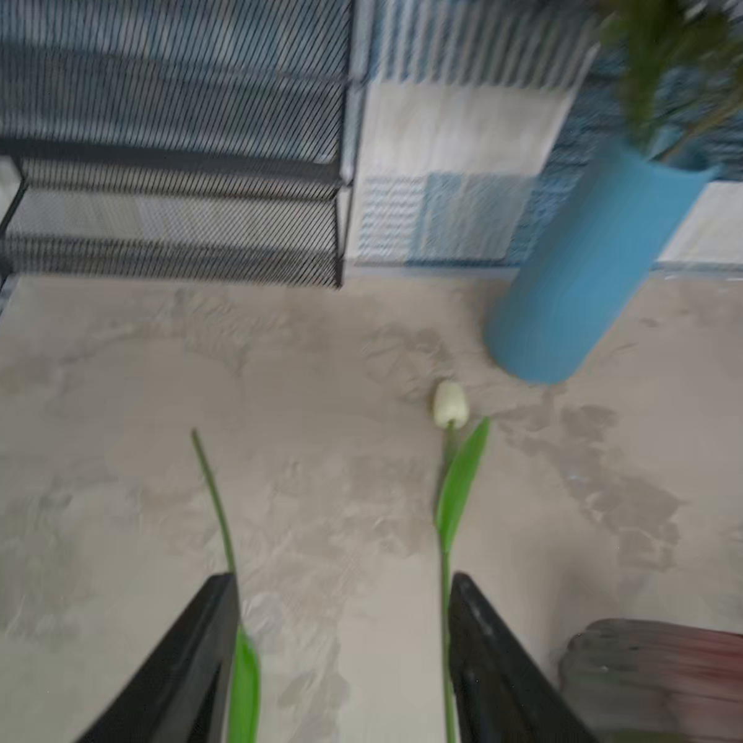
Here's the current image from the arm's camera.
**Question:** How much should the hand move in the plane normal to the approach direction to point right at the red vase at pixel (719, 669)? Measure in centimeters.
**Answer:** Shift 18.0 centimeters right and 12.0 centimeters down.

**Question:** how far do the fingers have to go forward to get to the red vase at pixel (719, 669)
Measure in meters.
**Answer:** 0.049 meters ahead.

